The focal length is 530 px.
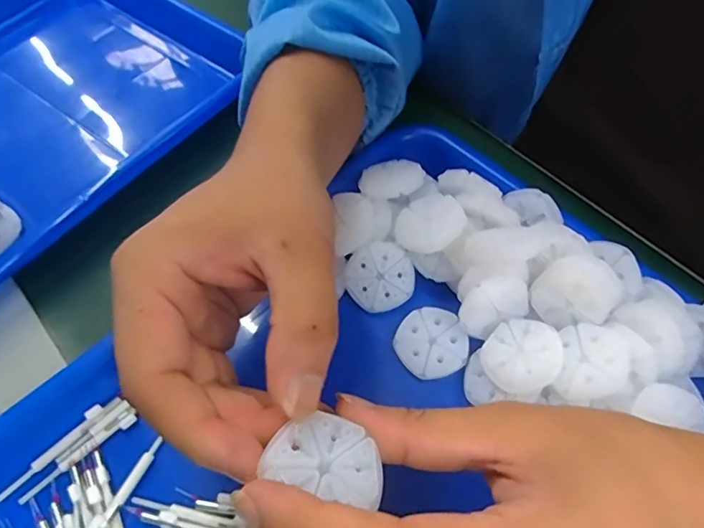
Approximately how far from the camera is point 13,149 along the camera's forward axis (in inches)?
15.07

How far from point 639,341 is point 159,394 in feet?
0.689

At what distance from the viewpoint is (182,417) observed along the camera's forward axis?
167 millimetres

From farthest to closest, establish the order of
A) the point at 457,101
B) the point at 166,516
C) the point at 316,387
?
the point at 457,101 → the point at 166,516 → the point at 316,387

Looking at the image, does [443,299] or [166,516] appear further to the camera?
[443,299]

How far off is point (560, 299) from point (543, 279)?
1.3 centimetres

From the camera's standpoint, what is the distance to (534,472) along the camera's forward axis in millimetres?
156

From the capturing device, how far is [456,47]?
0.335 m

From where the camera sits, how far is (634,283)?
0.855 ft

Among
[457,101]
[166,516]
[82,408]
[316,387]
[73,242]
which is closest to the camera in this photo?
[316,387]

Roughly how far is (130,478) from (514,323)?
198 millimetres

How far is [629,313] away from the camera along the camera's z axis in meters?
0.254

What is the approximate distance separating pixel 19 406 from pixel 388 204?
210 mm

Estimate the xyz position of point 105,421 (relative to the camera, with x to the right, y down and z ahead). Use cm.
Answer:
(-12.3, 7.9, 26.9)

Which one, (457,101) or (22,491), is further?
(457,101)

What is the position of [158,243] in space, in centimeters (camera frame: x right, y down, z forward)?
(-6.7, -0.7, 18.8)

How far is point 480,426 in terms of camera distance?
0.174 meters

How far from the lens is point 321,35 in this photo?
11.06 inches

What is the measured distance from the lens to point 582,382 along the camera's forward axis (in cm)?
23.8

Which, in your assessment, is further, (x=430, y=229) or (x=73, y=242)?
(x=73, y=242)

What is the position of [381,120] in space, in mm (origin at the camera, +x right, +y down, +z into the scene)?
(18, -88, 325)

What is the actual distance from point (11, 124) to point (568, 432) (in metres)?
0.415

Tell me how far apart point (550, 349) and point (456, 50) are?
0.657 feet
